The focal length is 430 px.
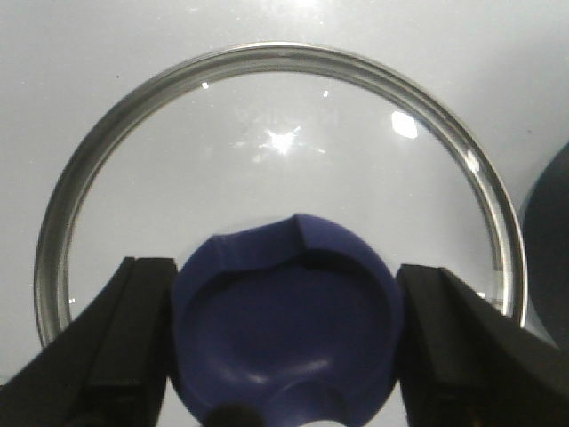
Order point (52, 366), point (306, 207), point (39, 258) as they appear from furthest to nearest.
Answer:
point (306, 207) → point (39, 258) → point (52, 366)

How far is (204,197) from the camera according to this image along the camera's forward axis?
259mm

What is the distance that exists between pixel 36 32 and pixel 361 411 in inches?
10.97

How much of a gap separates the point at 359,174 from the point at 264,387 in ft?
0.59

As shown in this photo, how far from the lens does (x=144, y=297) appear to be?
0.09 meters

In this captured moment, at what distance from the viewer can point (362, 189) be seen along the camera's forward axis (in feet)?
0.85

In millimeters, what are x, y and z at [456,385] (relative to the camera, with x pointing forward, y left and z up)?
(78, -30, -34)

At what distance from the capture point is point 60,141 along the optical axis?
26.2 centimetres

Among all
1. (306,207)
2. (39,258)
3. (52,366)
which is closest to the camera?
(52,366)

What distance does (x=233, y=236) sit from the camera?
3.85 inches

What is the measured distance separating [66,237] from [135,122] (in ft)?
0.16

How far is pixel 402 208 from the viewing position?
25.7 cm

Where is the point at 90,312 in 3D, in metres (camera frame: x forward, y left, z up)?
(0.087, 0.038, -0.023)

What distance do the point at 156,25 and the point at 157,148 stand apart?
0.07 m

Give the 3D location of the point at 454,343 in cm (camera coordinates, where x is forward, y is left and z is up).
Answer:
(8.6, -3.3, -2.9)

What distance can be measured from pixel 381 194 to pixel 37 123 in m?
0.21

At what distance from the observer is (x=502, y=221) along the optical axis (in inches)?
6.58

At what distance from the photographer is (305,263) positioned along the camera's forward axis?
93 mm

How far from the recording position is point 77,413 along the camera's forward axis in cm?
7.0

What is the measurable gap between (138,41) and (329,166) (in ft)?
0.45

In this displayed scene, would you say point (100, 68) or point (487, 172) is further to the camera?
point (100, 68)

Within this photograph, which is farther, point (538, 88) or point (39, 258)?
point (538, 88)
